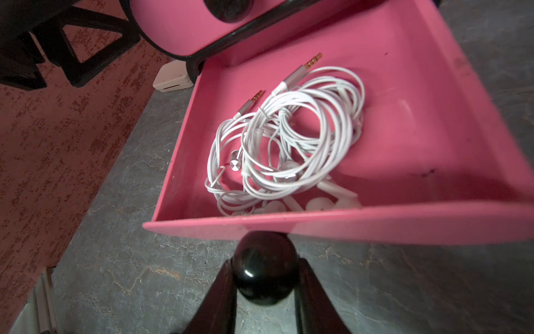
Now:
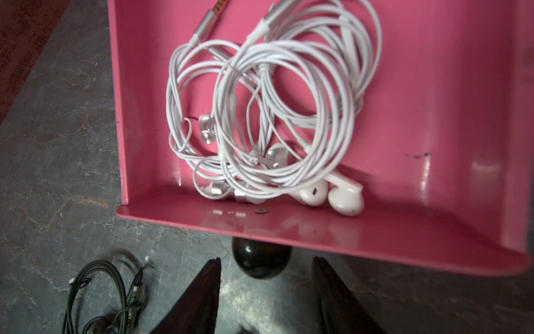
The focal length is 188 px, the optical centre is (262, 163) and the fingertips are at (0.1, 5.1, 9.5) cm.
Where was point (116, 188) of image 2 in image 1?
[186, 261]
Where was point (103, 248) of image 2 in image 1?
[175, 319]
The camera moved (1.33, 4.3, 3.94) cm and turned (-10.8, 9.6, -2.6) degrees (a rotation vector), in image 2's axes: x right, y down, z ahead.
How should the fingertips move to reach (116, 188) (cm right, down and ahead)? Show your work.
Match in image 1: (186, 261)
Lens distortion: small
Without the rotation = (186, 261) rotated by (10.8, -9.6, 2.6) degrees = (150, 221)
Shift in x = 150 - 116 = 34 px
Pixels from centre = 150 - 262 = -112 px
Depth = (focal length * move right - pixels from centre * move ahead) / shift = (188 * 1.33 - (-112) * 3.94) / 34 = (250.04 - (-441.28)) / 34 = 691.32 / 34 = 20.3 cm
Right of the camera: about -15.9 cm
Down from the camera: about 2.5 cm
Offset = (right, down, depth) - fingertips = (-15.9, 2.5, 20.3) - (0.1, 5.1, 9.5) = (-16.0, -2.6, 10.8) cm
If I closed now, would that point be between the fingertips? no
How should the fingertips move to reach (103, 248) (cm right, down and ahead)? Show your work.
Match in image 1: (175, 319)
Lens distortion: small
Without the rotation = (175, 319) rotated by (10.8, -9.6, 2.6) degrees = (141, 273)
Shift in x = 141 - 103 = 38 px
Pixels from centre = 141 - 262 = -121 px
Depth = (focal length * move right - pixels from centre * move ahead) / shift = (188 * 1.33 - (-121) * 3.94) / 38 = (250.04 - (-476.74)) / 38 = 726.78 / 38 = 19.1 cm
Right of the camera: about -16.3 cm
Down from the camera: about 8.1 cm
Offset = (right, down, depth) - fingertips = (-16.3, 8.1, 19.1) - (0.1, 5.1, 9.5) = (-16.4, 3.0, 9.6) cm
If I closed now, would that point be between the fingertips? no
